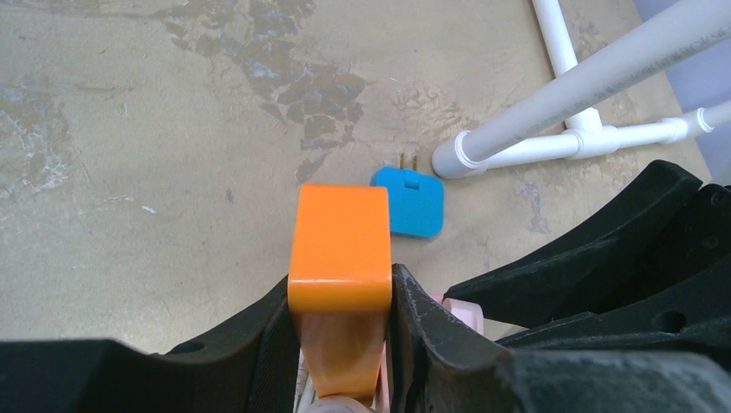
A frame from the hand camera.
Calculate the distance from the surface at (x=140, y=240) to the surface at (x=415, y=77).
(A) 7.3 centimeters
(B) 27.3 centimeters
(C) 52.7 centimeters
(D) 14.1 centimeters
(B)
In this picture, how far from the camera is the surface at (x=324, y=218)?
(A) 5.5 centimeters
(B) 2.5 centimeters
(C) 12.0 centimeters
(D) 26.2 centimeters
(C)
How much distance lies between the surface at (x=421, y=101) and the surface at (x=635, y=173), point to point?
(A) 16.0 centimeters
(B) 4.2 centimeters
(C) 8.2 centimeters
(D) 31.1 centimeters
(D)
